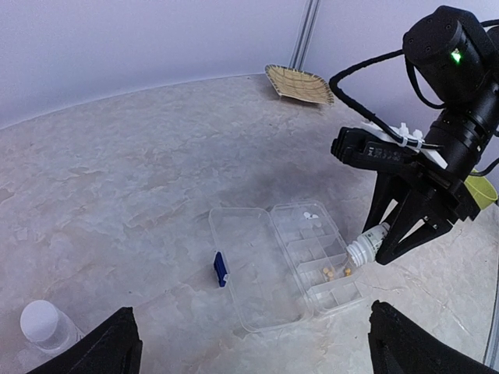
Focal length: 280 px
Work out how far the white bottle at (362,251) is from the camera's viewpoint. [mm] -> 232
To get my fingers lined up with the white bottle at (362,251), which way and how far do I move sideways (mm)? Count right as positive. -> +102
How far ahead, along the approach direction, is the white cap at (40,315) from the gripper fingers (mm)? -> 12
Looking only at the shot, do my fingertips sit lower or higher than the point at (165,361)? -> higher
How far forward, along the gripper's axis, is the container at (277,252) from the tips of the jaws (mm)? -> 153
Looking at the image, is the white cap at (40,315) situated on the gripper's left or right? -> left
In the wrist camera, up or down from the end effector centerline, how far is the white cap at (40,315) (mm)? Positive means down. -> +35
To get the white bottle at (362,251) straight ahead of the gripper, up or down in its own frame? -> down
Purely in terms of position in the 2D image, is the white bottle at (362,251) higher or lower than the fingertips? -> higher
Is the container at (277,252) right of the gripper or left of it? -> right
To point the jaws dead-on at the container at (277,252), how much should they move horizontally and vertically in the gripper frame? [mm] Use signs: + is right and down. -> [+27, +92]
